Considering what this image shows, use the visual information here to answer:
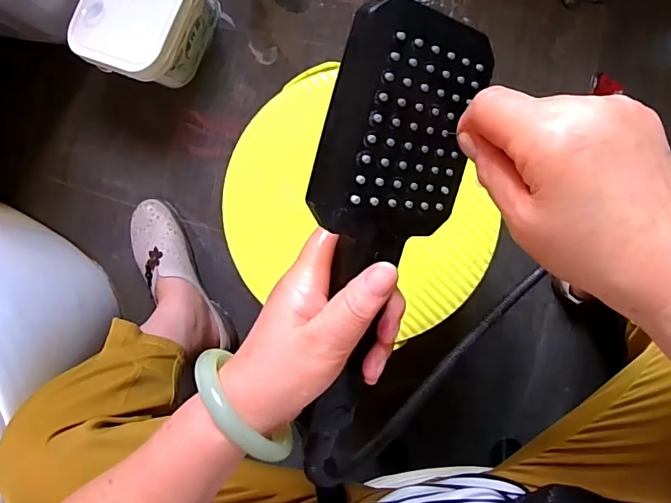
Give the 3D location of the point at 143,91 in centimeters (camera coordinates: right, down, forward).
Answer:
(-30.6, -23.6, 72.5)

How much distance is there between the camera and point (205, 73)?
717 mm

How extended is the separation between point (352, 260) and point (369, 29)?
11.7 cm

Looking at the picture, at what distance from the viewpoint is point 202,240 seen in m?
0.751

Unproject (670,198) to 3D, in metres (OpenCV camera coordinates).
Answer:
(0.140, -0.018, 0.179)

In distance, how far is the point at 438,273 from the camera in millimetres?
451

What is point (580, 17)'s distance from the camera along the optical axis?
63.8cm

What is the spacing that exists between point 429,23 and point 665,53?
2.224ft

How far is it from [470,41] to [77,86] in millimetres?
721

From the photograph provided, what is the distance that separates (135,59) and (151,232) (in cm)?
24.8

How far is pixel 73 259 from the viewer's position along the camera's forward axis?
0.699 metres

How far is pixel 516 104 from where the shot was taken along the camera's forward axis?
0.191 m

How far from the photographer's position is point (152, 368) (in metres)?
0.479

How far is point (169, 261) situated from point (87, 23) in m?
0.351

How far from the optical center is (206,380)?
26.3cm

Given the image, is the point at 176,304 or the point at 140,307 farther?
the point at 140,307

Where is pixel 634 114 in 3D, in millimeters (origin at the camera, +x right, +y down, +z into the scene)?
(124, -54, 178)

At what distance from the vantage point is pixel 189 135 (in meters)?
0.731

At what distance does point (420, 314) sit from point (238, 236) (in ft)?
0.596

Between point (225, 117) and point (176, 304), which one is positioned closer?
point (176, 304)
